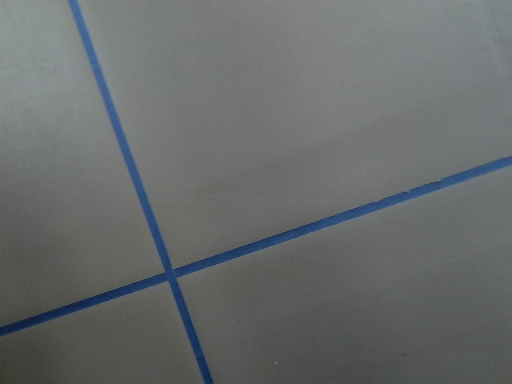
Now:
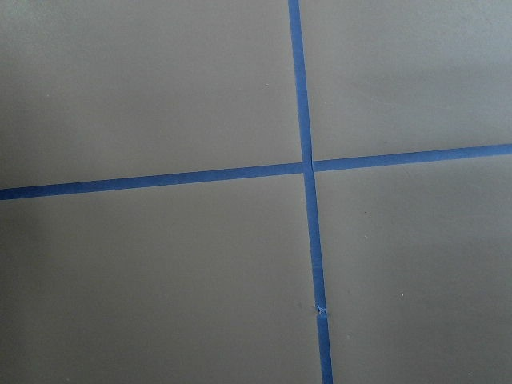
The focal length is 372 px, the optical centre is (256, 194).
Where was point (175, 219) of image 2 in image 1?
[78, 341]
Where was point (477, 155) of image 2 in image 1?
[309, 231]
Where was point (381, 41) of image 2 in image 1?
[203, 155]
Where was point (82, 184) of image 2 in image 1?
[2, 329]
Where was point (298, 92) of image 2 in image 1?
[146, 216]
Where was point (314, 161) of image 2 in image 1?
[174, 269]
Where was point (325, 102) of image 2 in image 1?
[170, 219]
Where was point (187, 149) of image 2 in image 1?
[72, 283]
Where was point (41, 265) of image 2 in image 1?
out of view
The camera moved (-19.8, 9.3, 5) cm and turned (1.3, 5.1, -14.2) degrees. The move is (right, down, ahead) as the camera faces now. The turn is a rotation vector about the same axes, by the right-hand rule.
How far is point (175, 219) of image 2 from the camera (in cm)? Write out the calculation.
Match in image 1: (78, 341)
Lens distortion: small
Corrected for the turn = (78, 341) rotated by (-1.3, -5.1, 14.2) degrees = (0, 303)
Parallax in x = 0 − 175 = -175 px
Pixels from centre = 0 − 256 = -256 px
Depth = (focal length × move right − pixels from centre × move ahead) ÷ parallax = (372 × (-19.8) − (-256) × 5) ÷ (-175) = (-7365.6 − (-1280)) ÷ (-175) = -6085.6 ÷ (-175) = 34.8 cm
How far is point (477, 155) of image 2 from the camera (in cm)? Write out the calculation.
Match in image 1: (309, 231)
Lens distortion: small
Corrected for the turn = (309, 231) rotated by (-1.3, -5.1, 14.2) degrees = (264, 247)
Parallax in x = 264 − 477 = -213 px
Pixels from centre = 264 − 256 = 8 px
Depth = (focal length × move right − pixels from centre × move ahead) ÷ parallax = (372 × (-19.8) − 8 × 5) ÷ (-213) = (-7365.6 − 40) ÷ (-213) = -7405.6 ÷ (-213) = 34.8 cm
